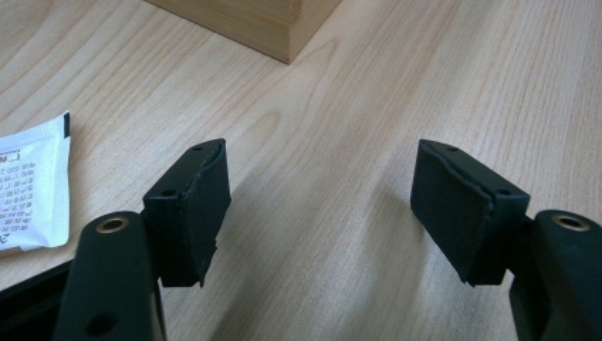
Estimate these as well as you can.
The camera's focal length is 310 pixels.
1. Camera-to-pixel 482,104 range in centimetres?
Close to 12.9 centimeters.
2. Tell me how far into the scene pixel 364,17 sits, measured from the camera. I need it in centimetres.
Close to 15.0 centimeters.
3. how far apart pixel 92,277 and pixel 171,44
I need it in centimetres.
Looks like 11.6 centimeters.
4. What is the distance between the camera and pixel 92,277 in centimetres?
Estimated at 4.9 centimeters.
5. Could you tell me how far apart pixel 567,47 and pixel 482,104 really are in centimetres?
~6.3 centimeters
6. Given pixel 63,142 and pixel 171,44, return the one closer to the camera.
Pixel 63,142 is nearer.
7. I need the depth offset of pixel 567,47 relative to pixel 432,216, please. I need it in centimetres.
Roughly 6.7 centimeters.
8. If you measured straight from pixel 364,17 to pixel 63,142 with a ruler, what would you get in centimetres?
Around 13.8 centimeters, point to point.
